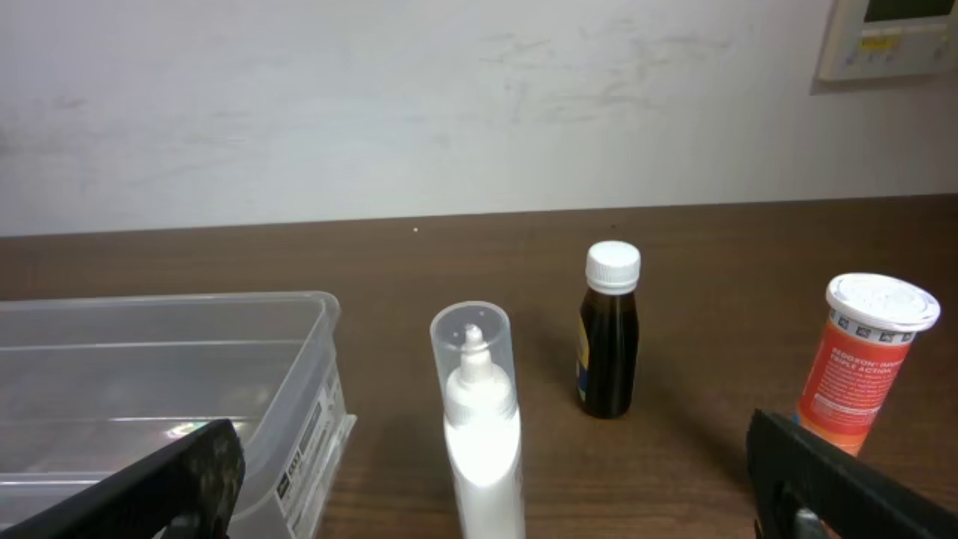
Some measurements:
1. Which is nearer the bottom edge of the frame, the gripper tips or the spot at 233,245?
The gripper tips
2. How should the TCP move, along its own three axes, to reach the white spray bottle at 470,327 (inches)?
0.1 inches to the left, 1.0 inches down, 3.4 inches forward
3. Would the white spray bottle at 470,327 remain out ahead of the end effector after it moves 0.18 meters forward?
Nope
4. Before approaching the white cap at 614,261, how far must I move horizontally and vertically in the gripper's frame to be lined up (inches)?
3.1 inches to the right, 1.6 inches down
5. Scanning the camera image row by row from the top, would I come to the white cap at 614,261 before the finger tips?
Yep
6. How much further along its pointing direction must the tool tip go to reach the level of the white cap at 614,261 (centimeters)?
About 18.0 centimeters
